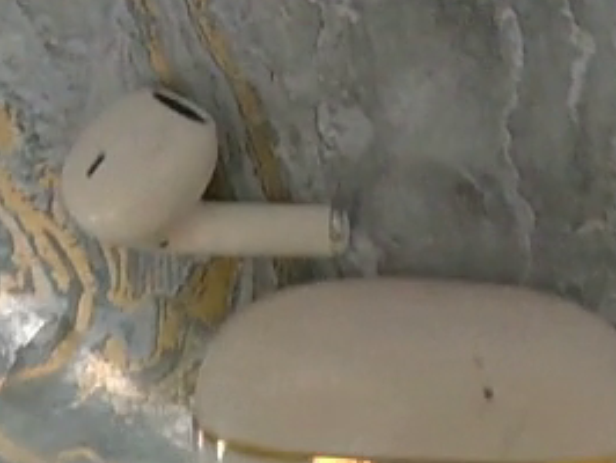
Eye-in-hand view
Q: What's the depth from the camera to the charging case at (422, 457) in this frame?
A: 3.7 inches.
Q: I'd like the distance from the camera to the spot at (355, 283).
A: 4.1 inches.
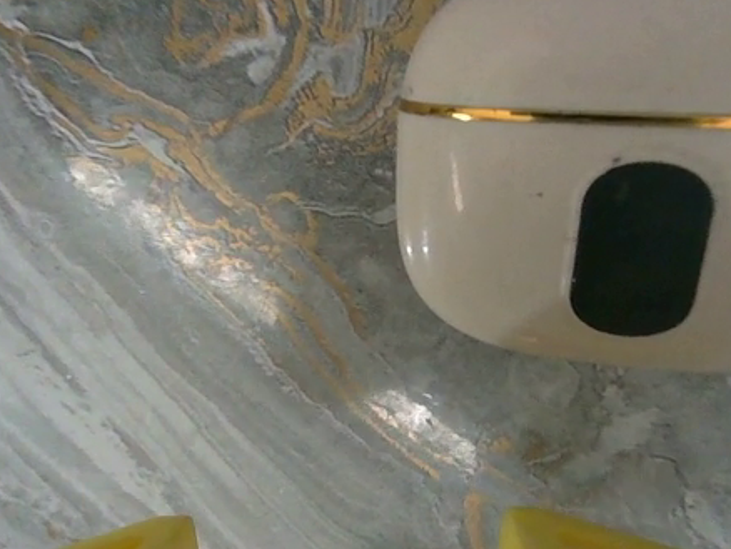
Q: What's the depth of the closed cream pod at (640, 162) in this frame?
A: 2.5 inches.
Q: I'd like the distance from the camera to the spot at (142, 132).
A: 4.0 inches.
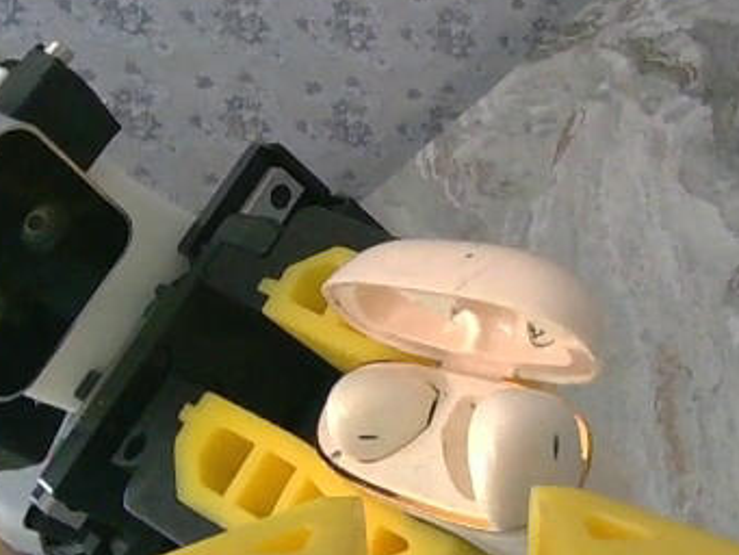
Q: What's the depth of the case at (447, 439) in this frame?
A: 5.5 inches.
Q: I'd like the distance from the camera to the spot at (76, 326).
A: 7.3 inches.
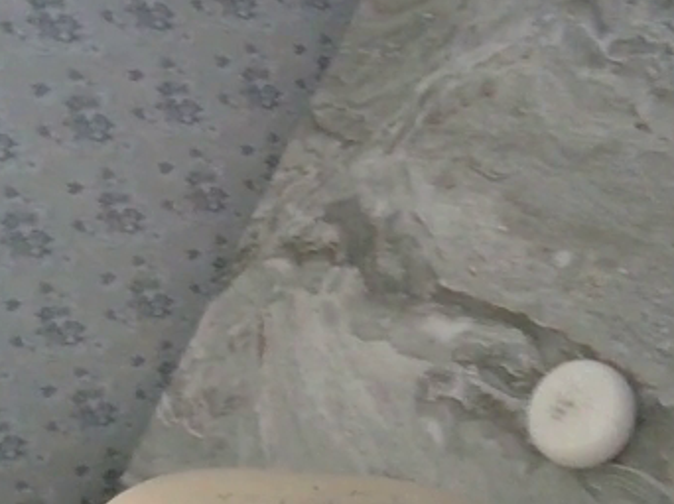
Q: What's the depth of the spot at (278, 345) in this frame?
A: 22.9 inches.
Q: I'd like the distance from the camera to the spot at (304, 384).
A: 21.0 inches.
